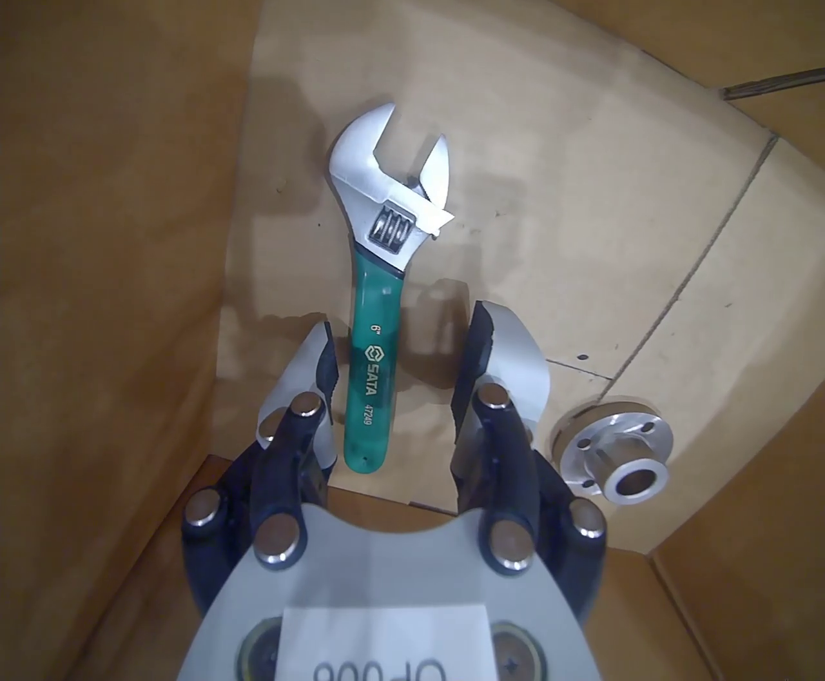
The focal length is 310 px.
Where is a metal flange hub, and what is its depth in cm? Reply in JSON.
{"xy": [615, 451], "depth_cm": 13.8}
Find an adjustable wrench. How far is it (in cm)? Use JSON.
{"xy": [387, 284], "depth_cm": 11.6}
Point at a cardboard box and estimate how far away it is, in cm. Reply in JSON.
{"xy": [117, 256], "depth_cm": 6.8}
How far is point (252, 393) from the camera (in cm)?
14.6
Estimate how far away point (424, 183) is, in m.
0.106
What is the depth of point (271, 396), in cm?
9.4
